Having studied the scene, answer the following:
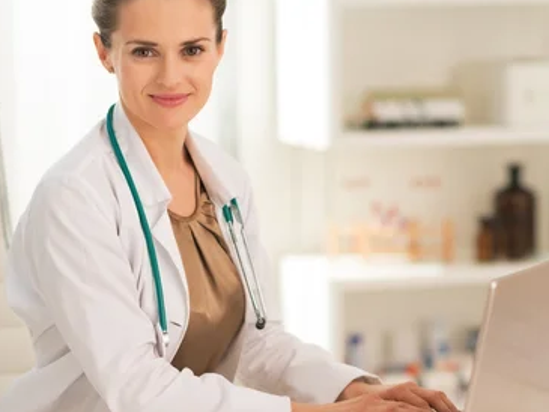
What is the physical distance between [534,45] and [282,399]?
7.60ft

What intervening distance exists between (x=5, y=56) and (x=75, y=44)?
0.18 m

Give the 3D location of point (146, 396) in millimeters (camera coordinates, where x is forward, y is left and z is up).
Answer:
(1814, 164, -244)

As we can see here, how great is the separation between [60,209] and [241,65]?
1834 millimetres

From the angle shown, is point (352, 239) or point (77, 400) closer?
point (77, 400)

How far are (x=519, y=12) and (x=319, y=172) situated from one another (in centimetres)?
72

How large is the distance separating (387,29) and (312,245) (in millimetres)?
620

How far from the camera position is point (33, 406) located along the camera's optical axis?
6.75 feet

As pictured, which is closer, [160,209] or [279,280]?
[160,209]

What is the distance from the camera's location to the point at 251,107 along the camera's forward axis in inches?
147

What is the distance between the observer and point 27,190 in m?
3.54

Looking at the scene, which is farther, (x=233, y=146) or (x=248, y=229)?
(x=233, y=146)

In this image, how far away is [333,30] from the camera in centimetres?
342

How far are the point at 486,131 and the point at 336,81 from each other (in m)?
0.44

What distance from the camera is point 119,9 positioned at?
2044 millimetres

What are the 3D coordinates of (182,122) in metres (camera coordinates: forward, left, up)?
(2.09, 0.14, 0.12)

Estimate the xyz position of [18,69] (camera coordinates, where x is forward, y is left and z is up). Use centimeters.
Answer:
(350, 63, 34)

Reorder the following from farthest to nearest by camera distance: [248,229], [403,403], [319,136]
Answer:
[319,136]
[248,229]
[403,403]

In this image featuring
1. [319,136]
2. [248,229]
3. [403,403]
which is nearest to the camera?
[403,403]

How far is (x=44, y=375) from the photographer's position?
205cm

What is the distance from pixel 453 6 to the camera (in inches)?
151

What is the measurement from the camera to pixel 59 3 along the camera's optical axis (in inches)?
138

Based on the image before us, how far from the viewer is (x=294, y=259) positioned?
374cm
